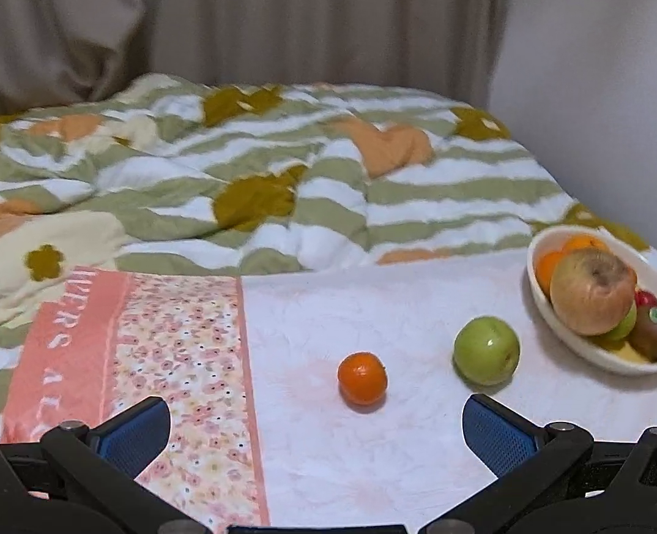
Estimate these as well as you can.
In this photo, does the surface at (612, 263) lie less than 60 cm from the point the shot was taken from? Reply YES or NO. YES
What's the z-distance of the surface at (54, 398) from the camera in cm? No need to be exact. Reply in plain English. Along the camera's viewing axis, the surface at (54, 398) is 29 cm out.
Which of the surface at (422, 188) and the surface at (49, 237) is the camera farther from? Reply in plain English. From the camera's viewpoint, the farther of the surface at (422, 188) and the surface at (49, 237) is the surface at (422, 188).
From where the camera sits, does the surface at (77, 138) lie nearer than the surface at (7, 320)? Reply YES or NO. NO
The surface at (612, 263) from the surface at (497, 125), distance in cm? No need to be exact. Reply in plain English. The vector from the surface at (612, 263) to the surface at (497, 125) has a length of 98 cm.
Distance from the surface at (54, 398) to the surface at (49, 237) in cm? No need to be exact. Reply in plain English. Between the surface at (49, 237) and the surface at (54, 398), the distance is 48 cm.
Depth to the surface at (497, 125), please. In cm, please. No need to be exact. Reply in plain English. The surface at (497, 125) appears at a camera distance of 118 cm.
